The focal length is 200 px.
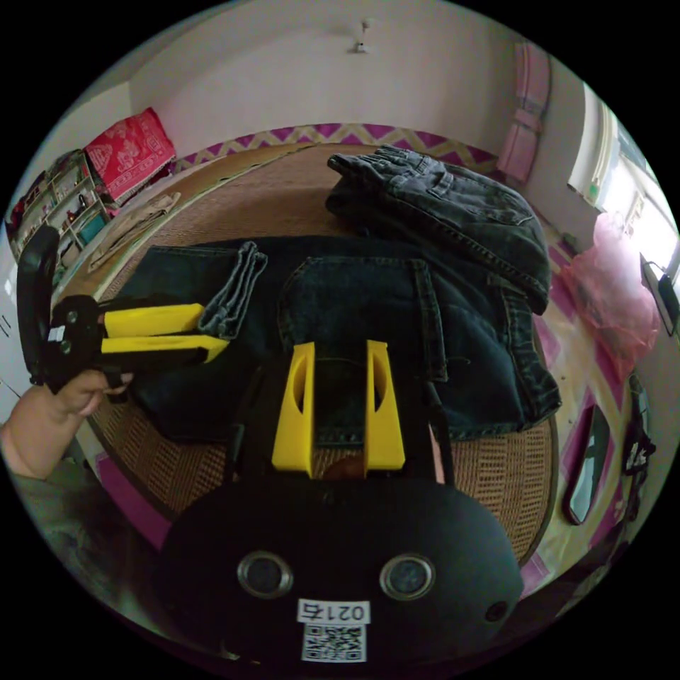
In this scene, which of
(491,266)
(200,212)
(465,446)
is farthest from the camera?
(200,212)

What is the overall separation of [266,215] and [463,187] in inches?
18.14

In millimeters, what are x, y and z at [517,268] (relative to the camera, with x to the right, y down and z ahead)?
(263, -115, 220)

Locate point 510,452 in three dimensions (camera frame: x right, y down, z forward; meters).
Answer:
(0.203, 0.127, 0.173)

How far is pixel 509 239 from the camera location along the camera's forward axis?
0.22 metres

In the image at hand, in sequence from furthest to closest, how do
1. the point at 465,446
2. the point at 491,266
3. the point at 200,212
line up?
the point at 200,212 > the point at 491,266 > the point at 465,446

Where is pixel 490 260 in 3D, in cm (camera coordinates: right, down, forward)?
(22.1, -12.7, 23.7)

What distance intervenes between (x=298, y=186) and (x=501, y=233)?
621mm

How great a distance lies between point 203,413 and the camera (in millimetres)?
190

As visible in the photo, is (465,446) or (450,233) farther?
(450,233)

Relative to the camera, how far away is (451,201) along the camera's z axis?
0.26m

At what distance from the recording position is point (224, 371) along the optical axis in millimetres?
210

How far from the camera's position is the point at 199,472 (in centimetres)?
16.8

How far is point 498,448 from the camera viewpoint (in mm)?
177

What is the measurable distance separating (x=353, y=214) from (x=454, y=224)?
180 mm

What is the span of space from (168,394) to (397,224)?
410mm

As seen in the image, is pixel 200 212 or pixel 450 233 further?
pixel 200 212

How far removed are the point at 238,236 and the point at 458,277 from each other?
442 mm

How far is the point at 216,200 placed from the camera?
535mm

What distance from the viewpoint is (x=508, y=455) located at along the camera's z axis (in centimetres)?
17.1

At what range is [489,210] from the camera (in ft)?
0.83

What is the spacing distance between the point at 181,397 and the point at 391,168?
1.555 ft

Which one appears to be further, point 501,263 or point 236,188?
point 236,188
